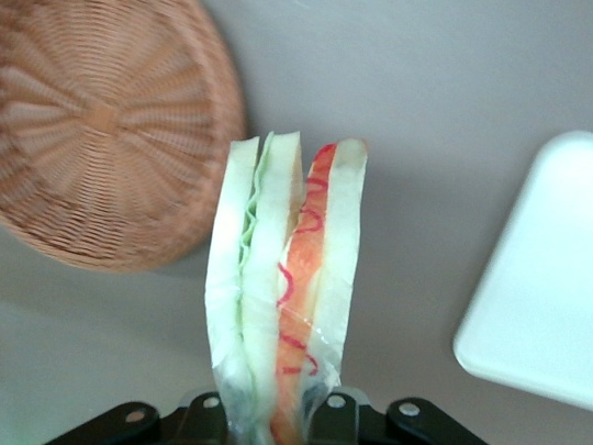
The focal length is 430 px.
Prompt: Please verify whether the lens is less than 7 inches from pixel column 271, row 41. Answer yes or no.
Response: No.

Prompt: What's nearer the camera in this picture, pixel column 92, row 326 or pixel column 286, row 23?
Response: Pixel column 286, row 23.

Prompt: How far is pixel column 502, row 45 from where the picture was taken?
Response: 14.0 inches.

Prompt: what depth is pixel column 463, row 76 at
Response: 14.5 inches.

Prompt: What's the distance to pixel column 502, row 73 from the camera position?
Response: 14.2 inches.

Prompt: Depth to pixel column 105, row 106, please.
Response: 16.3 inches.

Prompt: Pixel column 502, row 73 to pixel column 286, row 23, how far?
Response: 7.6 inches.

